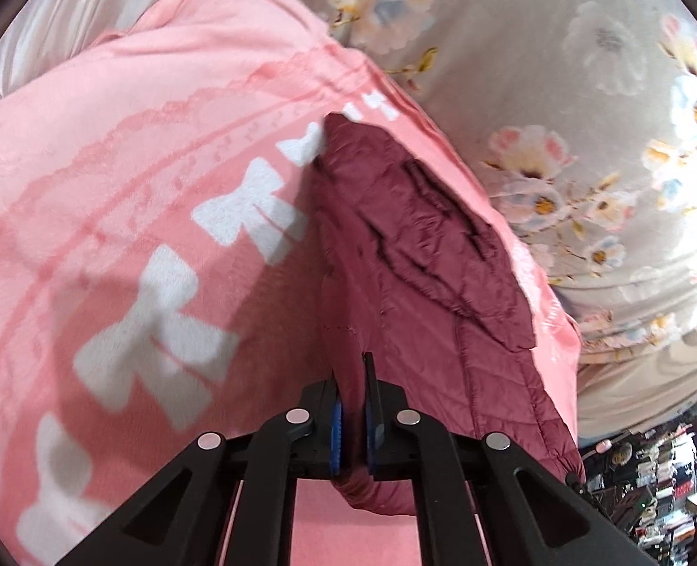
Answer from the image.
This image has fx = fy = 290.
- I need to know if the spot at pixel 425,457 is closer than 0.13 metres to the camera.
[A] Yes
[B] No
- A
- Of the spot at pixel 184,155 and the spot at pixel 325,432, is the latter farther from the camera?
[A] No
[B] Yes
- A
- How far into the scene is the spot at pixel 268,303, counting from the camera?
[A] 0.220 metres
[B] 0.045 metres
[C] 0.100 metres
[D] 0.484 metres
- A
